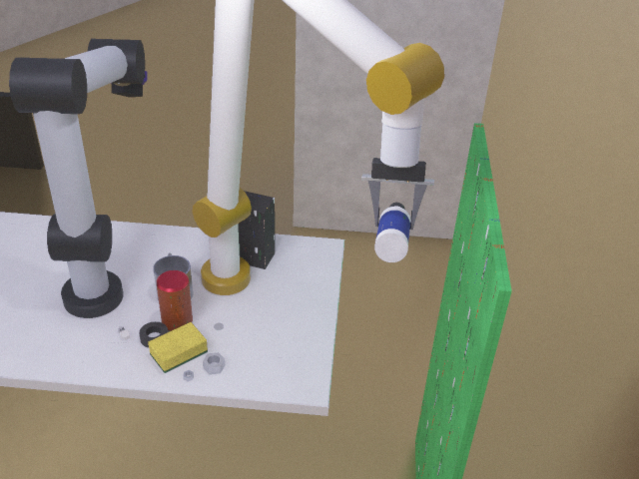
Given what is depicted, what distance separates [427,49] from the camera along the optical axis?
1.152m

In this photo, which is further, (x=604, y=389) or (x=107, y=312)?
(x=604, y=389)

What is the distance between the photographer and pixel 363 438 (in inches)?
91.78

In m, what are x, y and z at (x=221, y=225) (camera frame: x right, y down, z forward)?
(-0.202, -0.030, 1.538)

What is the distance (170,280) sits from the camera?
152.4 cm

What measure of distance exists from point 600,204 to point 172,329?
2412 millimetres

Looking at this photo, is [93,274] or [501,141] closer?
[93,274]

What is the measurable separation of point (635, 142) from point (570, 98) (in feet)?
1.644

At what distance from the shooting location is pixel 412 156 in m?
1.190

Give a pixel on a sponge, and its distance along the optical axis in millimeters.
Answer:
(178, 347), 1496 millimeters

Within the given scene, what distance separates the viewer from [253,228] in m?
1.679

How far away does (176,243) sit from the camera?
5.933 feet

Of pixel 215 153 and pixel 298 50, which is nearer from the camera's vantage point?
pixel 215 153

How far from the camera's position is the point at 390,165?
3.924 ft

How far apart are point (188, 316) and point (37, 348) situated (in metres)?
0.311

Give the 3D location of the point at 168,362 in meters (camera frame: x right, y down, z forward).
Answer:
(-0.299, 0.244, 1.478)

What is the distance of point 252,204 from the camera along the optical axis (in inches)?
65.57

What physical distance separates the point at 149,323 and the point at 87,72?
0.524 metres
